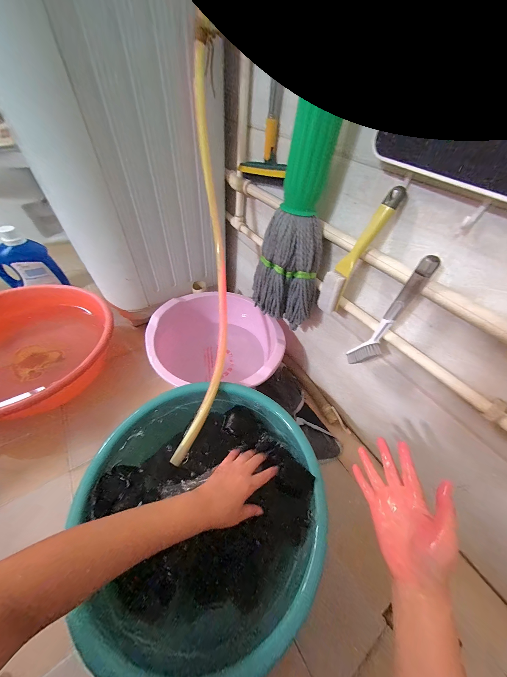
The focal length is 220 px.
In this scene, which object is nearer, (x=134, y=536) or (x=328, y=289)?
(x=134, y=536)

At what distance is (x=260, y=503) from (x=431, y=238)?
0.525 meters

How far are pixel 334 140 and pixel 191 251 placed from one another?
1.663 feet

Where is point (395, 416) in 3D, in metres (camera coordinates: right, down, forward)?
(0.338, 0.184, 0.524)

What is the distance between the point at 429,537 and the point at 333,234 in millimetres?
481

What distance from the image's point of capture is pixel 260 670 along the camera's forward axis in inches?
11.23

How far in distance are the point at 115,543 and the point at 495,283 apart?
575 millimetres

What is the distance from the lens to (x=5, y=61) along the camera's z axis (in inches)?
16.97

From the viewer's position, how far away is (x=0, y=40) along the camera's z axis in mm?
409

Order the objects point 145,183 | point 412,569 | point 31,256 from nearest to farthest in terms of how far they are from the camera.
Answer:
point 412,569, point 145,183, point 31,256

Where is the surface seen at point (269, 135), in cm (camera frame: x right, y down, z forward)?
(3.6, -45.0, 49.1)

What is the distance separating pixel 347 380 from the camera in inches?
24.04

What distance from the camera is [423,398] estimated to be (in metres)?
0.448

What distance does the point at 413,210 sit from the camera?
0.342 m

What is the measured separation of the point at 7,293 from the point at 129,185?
51.3cm

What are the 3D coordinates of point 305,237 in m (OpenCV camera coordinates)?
(0.101, -0.196, 0.431)

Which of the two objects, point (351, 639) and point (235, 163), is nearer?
point (351, 639)

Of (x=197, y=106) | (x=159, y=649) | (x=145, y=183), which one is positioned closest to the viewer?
(x=159, y=649)

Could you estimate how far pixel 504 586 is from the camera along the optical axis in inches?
19.26

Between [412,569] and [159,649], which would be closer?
[412,569]

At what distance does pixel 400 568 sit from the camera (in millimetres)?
264

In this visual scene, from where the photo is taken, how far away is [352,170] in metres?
0.393

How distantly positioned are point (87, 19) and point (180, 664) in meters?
0.942
